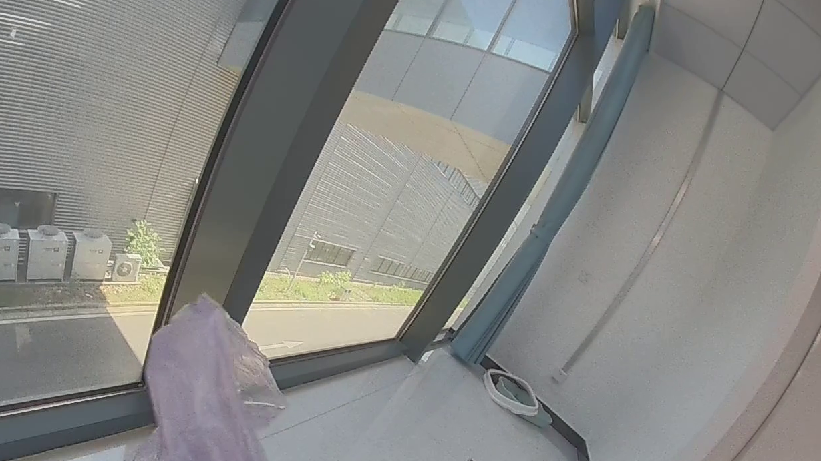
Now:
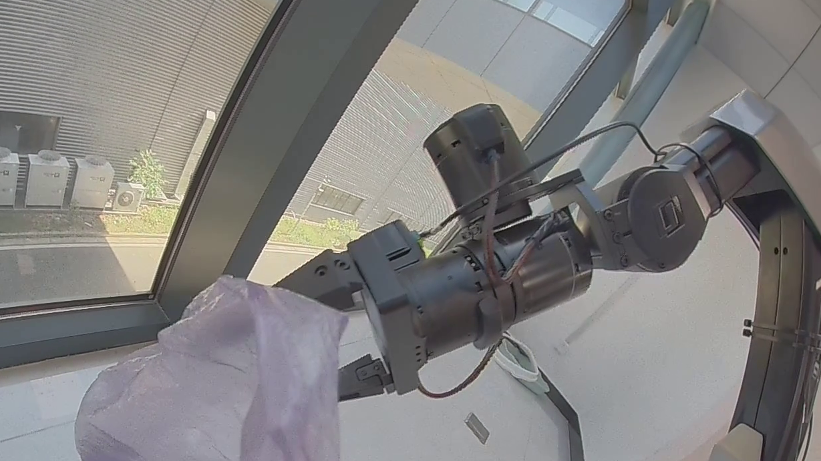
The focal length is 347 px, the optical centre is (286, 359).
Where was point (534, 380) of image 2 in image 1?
[535, 414]
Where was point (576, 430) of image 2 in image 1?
[585, 457]
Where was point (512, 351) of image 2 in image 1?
[510, 388]
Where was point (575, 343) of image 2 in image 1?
[572, 370]
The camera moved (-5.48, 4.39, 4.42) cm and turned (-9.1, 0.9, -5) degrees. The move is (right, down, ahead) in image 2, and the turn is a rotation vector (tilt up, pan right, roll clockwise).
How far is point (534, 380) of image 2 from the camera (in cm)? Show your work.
Same point in image 1: (535, 414)
Lens distortion: too large to triangulate
Depth by eye ≈ 196.3 cm
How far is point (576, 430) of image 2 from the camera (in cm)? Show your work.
Same point in image 1: (585, 457)
Lens distortion: too large to triangulate
Depth by eye ≈ 192.7 cm
